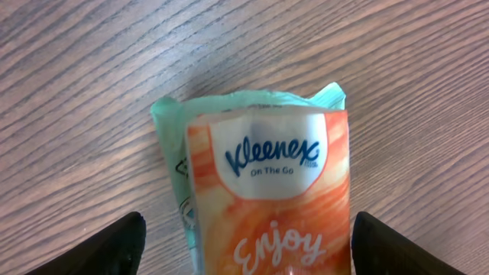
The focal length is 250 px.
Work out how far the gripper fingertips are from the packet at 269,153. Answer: 3.6 cm
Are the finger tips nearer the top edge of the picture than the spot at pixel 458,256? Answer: yes
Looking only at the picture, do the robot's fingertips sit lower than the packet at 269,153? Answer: yes
